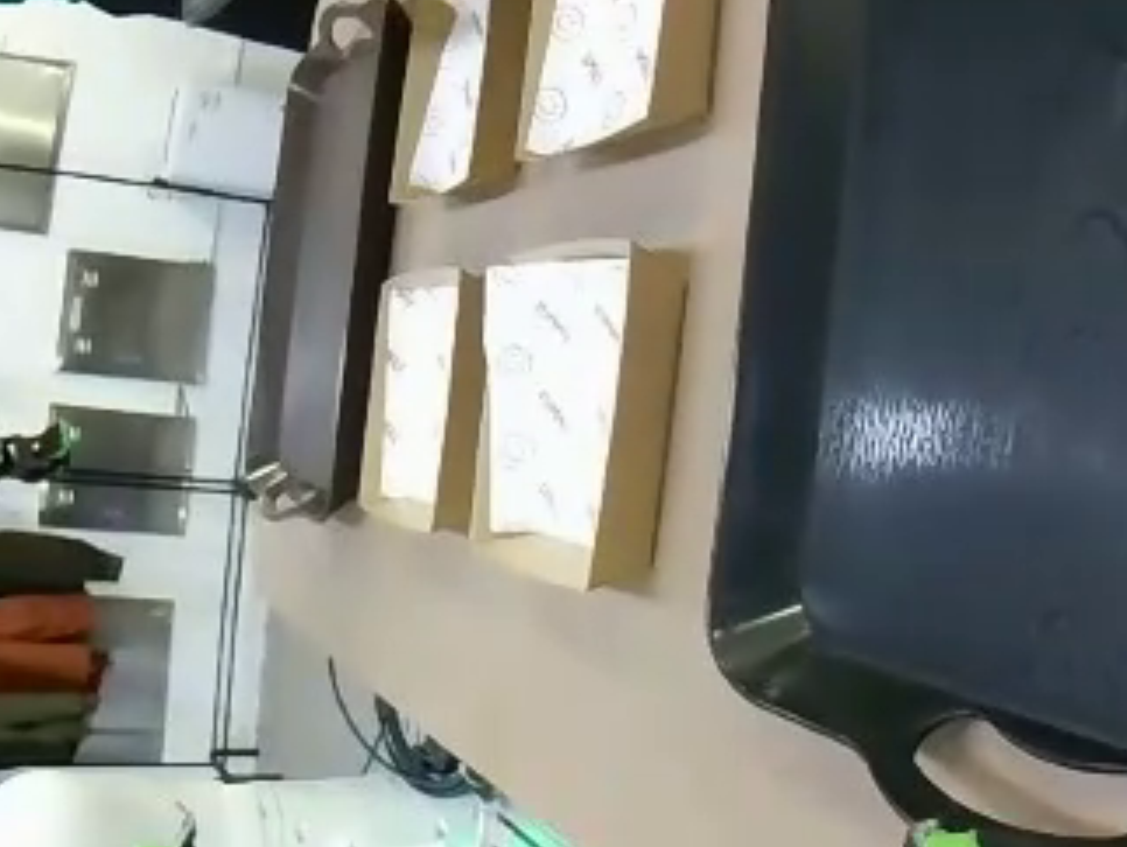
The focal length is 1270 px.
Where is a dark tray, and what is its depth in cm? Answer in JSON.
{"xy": [330, 229], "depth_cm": 94.3}
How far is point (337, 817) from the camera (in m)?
1.010
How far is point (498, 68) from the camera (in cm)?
66.6
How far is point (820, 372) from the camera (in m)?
0.420
